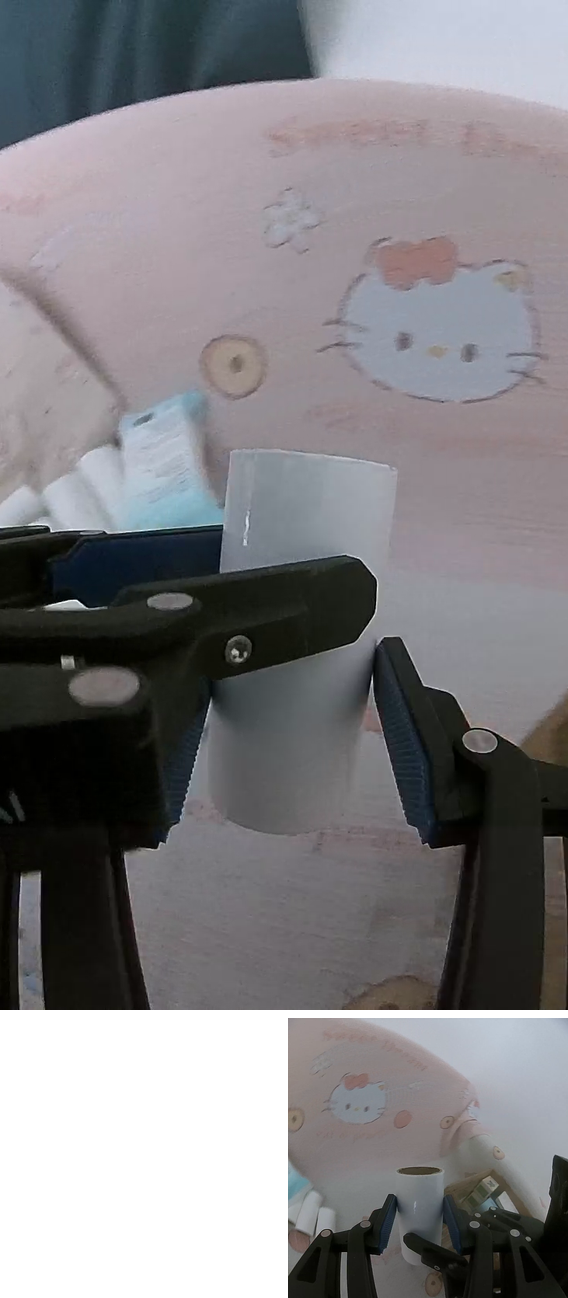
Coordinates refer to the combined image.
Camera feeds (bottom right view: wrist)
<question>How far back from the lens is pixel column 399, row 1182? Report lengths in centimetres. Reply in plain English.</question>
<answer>Roughly 11.2 cm from the viewpoint.</answer>
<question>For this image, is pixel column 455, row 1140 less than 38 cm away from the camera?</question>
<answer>No</answer>
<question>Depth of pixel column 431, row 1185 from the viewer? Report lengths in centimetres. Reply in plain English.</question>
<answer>10.7 cm, roughly.</answer>
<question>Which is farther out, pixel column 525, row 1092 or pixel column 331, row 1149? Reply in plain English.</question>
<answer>It's pixel column 525, row 1092.</answer>
